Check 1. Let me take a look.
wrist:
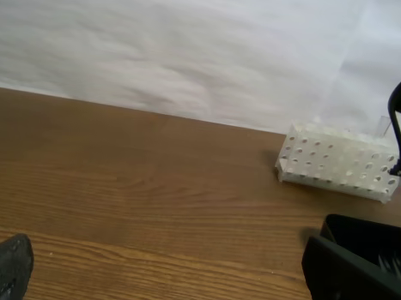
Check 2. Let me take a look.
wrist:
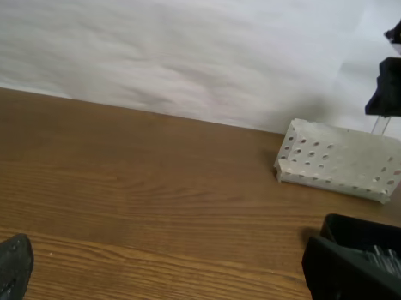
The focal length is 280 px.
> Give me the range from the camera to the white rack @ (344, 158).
About 19.0 inches from the camera.
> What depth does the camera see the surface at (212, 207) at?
That's 15.3 inches.
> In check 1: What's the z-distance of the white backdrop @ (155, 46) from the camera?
It's about 21.5 inches away.
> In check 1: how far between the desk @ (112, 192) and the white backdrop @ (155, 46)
Estimated: 12.5 inches.
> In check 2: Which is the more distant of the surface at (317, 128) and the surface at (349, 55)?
the surface at (349, 55)
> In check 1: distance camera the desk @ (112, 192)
Estimated at 14.6 inches.
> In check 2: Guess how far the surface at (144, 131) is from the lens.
21.4 inches or so.
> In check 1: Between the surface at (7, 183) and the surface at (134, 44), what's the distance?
Estimated: 13.6 inches.
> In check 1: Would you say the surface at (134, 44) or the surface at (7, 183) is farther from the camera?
The surface at (134, 44) is more distant.
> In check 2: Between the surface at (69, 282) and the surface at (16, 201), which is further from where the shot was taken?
the surface at (16, 201)
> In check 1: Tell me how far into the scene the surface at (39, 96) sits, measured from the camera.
It's 22.9 inches away.
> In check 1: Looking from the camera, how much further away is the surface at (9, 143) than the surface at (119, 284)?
It's 6.0 inches deeper.
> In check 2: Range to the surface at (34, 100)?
I'd say 22.0 inches.
